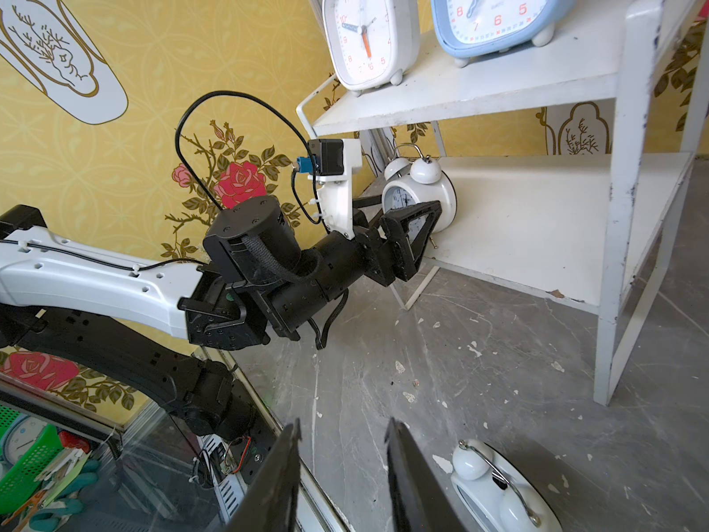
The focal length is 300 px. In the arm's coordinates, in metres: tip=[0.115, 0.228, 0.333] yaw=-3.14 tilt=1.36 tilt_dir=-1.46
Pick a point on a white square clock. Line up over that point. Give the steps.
White square clock: pixel (368, 41)
Where the gripper would land: below the picture
Gap right in the picture ≈ 0.054 m
Gap up in the picture ≈ 0.303 m
Picture right, in the arm's axes = (cos(yaw), sin(yaw)) = (cos(-3.14), sin(-3.14)) = (-1.000, -0.002)
Picture up, in the arm's axes = (-sin(yaw), cos(yaw)) = (0.002, -1.000)
Move = gap right × picture right + gap up × picture up = 0.054 × (-1.000, -0.002) + 0.303 × (0.002, -1.000) = (-0.053, -0.303) m
New position = tip + move = (0.115, 0.228) + (-0.053, -0.303) = (0.062, -0.075) m
Distance to move = √((-0.053)² + (-0.303)²) = 0.308 m
Already lined up (within 0.02 m)? 0.308 ≥ 0.02, so no
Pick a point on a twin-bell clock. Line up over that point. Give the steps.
Twin-bell clock: pixel (496, 488)
Where the gripper would land: below the picture
Gap right in the picture ≈ 0.027 m
Gap up in the picture ≈ 0.045 m
Picture right, in the arm's axes = (cos(yaw), sin(yaw)) = (cos(-3.14), sin(-3.14)) = (-1.000, -0.002)
Picture up, in the arm's axes = (-sin(yaw), cos(yaw)) = (0.002, -1.000)
Move = gap right × picture right + gap up × picture up = 0.027 × (-1.000, -0.002) + 0.045 × (0.002, -1.000) = (-0.027, -0.045) m
New position = tip + move = (0.115, 0.228) + (-0.027, -0.045) = (0.088, 0.183) m
Distance to move = √((-0.027)² + (-0.045)²) = 0.052 m
Already lined up (within 0.02 m)? 0.052 ≥ 0.02, so no
